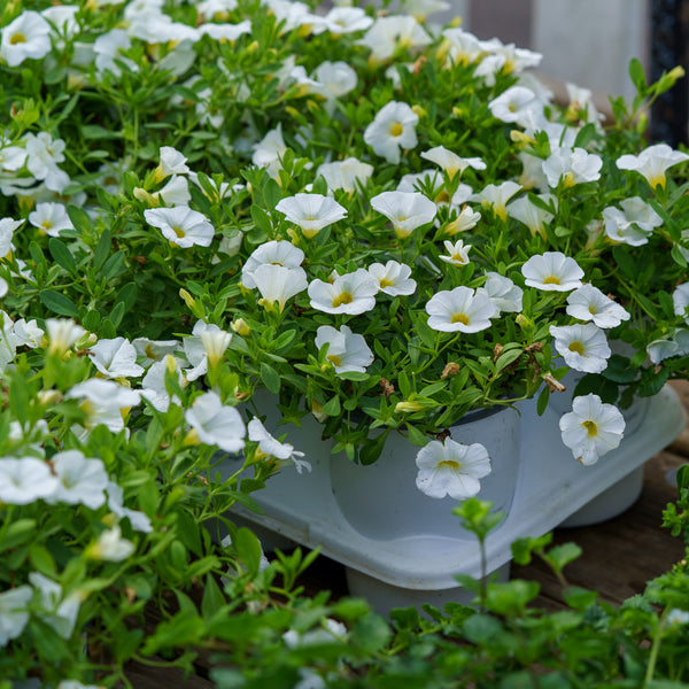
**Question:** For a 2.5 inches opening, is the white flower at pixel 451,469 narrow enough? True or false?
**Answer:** True

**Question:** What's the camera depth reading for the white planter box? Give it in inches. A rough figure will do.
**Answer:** 26 inches

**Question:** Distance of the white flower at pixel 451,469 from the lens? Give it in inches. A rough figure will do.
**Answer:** 25 inches

